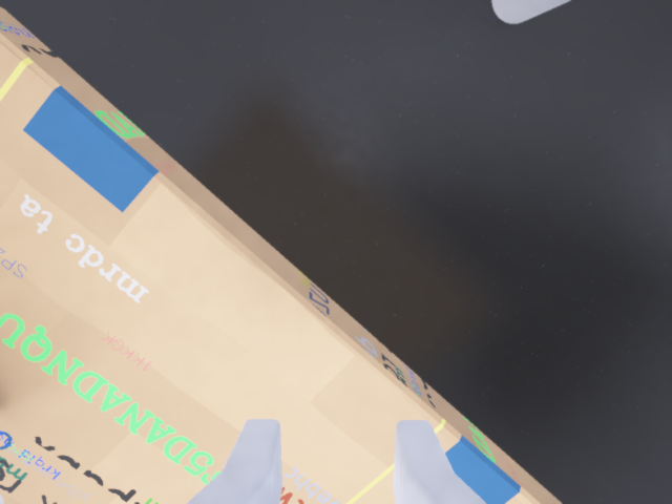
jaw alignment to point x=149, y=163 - Left 6.7 centimeters, then up 6.5 centimeters.
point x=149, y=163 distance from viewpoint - 16.2 centimeters.
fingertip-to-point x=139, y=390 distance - 10.8 centimeters.
